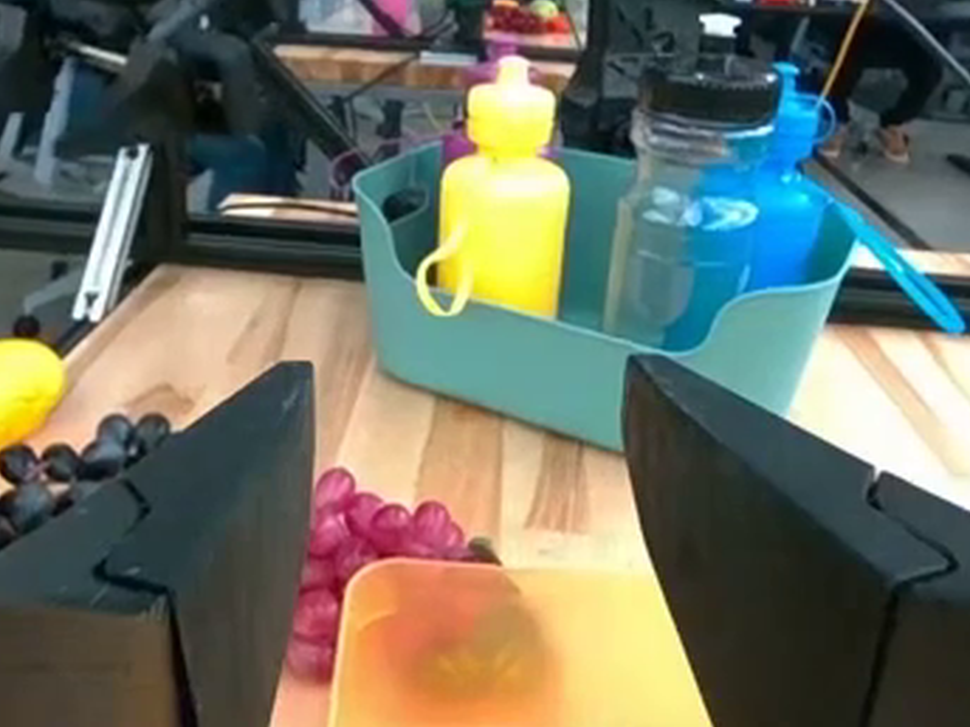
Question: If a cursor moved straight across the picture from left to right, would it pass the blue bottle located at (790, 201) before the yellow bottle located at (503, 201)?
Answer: no

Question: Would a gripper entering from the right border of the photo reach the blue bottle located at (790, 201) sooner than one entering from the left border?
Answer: yes

